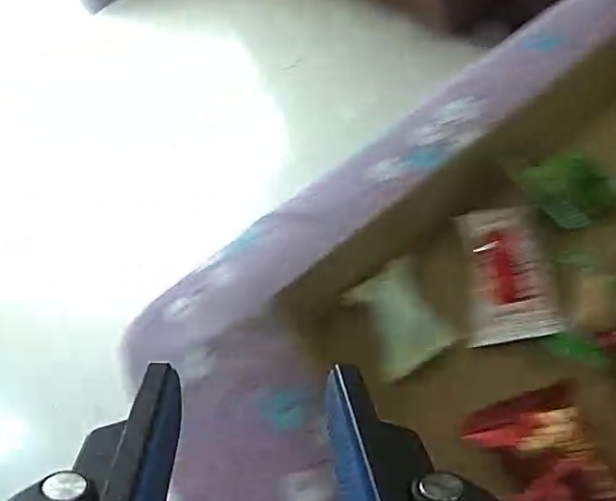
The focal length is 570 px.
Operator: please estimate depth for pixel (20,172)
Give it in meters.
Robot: 1.980
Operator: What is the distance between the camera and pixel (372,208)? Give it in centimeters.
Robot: 30.3
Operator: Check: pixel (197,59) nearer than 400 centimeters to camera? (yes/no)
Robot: Yes.
